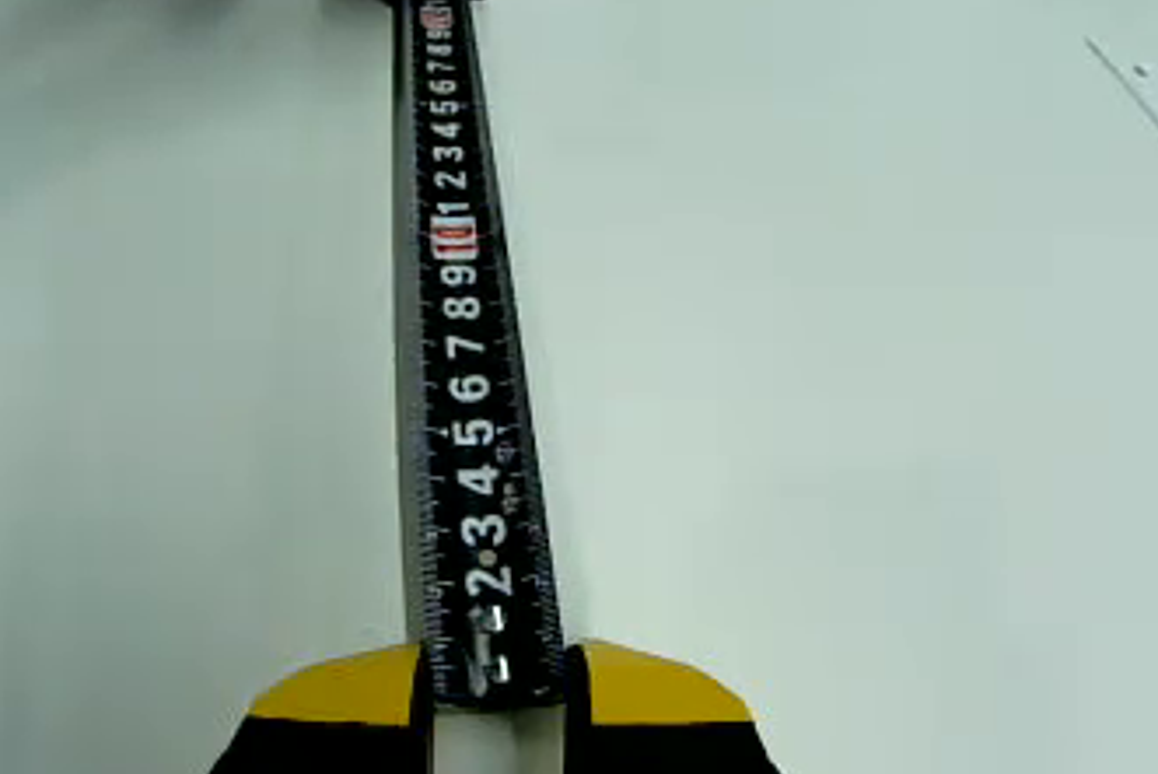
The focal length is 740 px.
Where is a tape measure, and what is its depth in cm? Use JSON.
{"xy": [467, 415], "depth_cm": 14.1}
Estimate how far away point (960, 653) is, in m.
0.125
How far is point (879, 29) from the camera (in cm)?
26.5
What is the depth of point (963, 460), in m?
0.153
